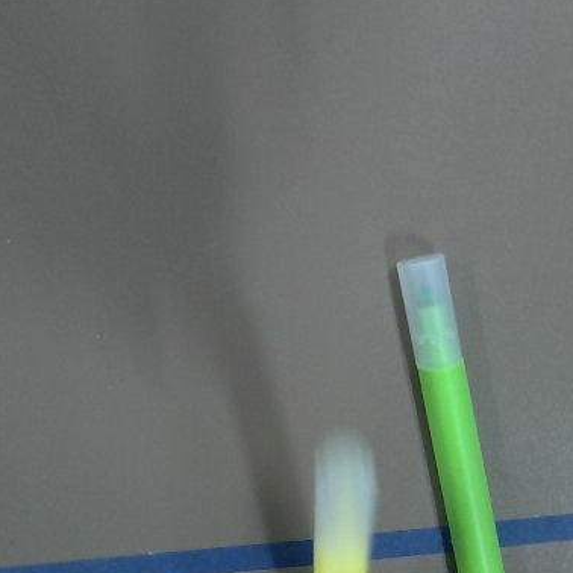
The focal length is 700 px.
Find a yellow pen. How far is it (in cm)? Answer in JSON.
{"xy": [341, 540], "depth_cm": 25.0}
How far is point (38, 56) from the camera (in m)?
0.221
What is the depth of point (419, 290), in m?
0.228
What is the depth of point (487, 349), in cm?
24.0
